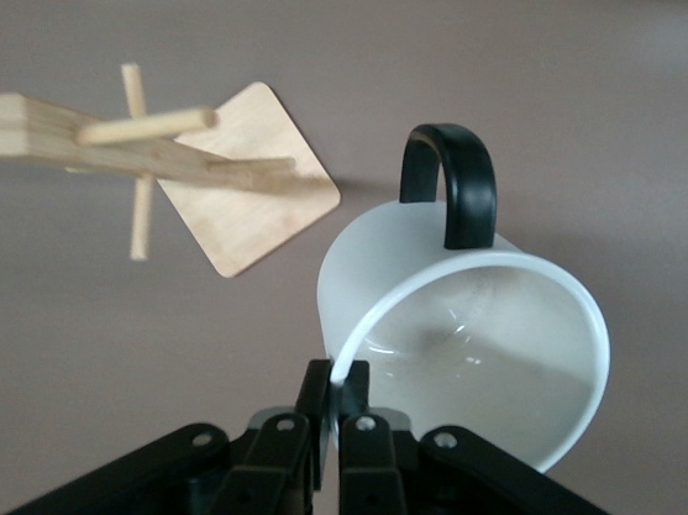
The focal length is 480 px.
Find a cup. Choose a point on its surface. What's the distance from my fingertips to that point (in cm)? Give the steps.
Where the fingertips would meet: pixel (337, 404), depth ≈ 16.4 cm
Cup: pixel (479, 336), depth ≈ 21.8 cm
Forward = object depth - fingertip depth = 21.8 - 16.4 = 5.4 cm
Right of the fingertips ≈ 6.2 cm
Down from the fingertips ≈ -1.1 cm
Total distance = √(forward² + right² + down²) = √(5.4² + 6.2² + (-1.1)²) = 8.3 cm
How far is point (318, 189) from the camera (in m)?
0.521
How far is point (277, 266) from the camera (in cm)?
53.3
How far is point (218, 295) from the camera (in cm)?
53.8
